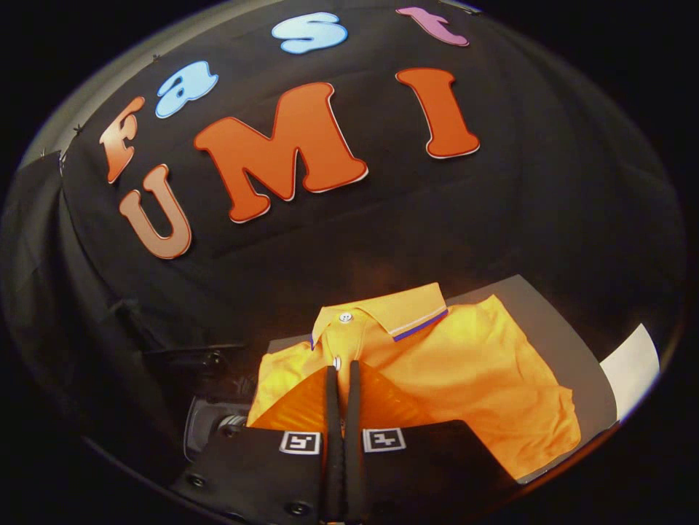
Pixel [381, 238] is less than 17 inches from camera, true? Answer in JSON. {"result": false}
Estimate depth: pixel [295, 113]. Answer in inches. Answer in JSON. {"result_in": 17.4}
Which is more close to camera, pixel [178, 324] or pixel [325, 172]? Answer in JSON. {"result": "pixel [325, 172]"}
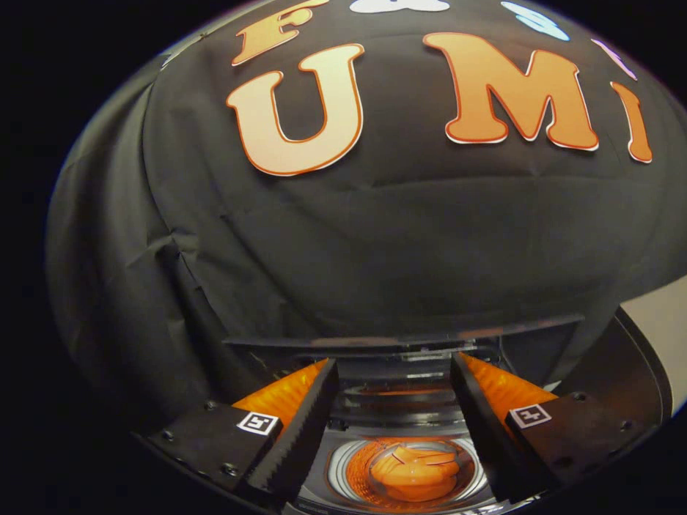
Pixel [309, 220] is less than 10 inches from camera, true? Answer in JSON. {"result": false}
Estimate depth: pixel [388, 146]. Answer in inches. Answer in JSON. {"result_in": 15.5}
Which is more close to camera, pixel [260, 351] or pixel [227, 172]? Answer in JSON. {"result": "pixel [260, 351]"}
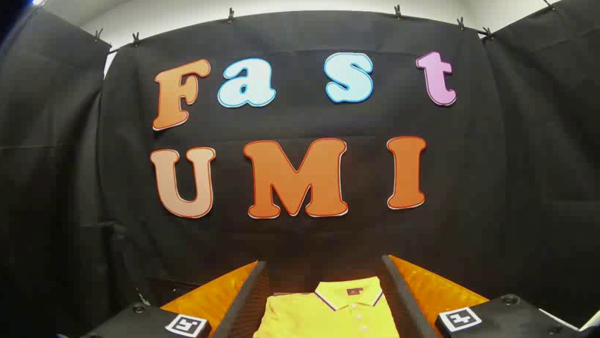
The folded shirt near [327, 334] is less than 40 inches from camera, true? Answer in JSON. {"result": true}
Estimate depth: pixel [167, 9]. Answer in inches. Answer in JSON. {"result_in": 39.0}
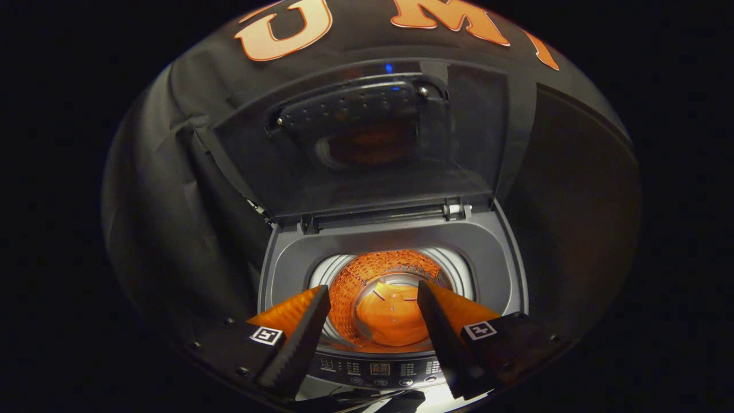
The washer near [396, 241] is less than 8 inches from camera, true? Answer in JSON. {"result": false}
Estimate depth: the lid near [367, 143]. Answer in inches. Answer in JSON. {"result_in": 7.6}
